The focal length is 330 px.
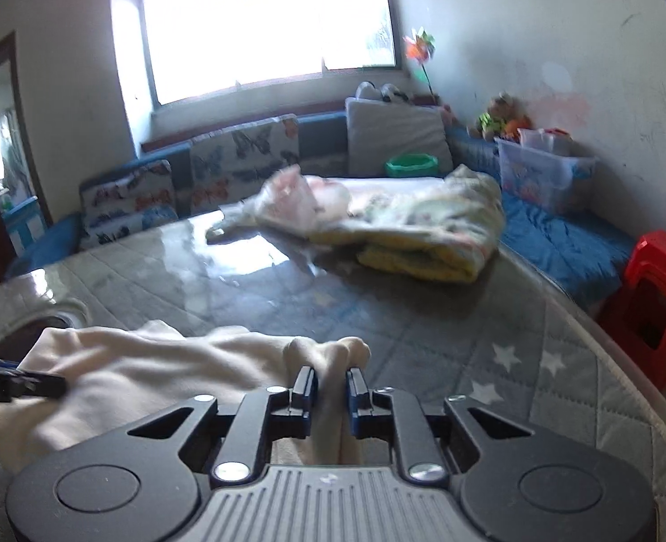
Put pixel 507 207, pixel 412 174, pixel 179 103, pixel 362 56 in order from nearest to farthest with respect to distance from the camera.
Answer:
1. pixel 507 207
2. pixel 412 174
3. pixel 179 103
4. pixel 362 56

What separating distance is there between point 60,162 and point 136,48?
3.408 ft

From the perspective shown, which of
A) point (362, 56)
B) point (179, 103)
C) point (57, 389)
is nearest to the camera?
point (57, 389)

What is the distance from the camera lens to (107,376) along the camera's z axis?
16.7 centimetres

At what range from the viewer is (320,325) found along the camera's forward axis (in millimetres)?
261

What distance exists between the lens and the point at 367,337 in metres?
0.242

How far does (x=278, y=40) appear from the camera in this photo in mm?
2218

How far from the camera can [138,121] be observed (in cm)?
179.4

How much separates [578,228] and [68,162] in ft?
8.964

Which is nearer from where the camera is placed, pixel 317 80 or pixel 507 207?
pixel 507 207

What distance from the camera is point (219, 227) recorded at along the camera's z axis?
0.472 meters

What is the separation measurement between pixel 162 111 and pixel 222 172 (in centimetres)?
109.6

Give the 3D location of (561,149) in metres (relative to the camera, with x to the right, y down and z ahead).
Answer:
(0.933, -0.518, 1.056)

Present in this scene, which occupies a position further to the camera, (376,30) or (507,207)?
(376,30)

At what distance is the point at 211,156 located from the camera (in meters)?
1.648

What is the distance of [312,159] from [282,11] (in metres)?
1.553

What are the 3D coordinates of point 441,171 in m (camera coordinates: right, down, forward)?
(0.582, -0.544, 1.673)

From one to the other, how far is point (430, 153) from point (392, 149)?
22.1cm

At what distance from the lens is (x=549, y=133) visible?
1078mm

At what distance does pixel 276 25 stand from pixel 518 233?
246.0 centimetres

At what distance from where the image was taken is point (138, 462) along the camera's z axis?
0.165 ft

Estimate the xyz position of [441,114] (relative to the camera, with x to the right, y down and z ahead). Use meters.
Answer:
(0.678, -0.993, 1.850)
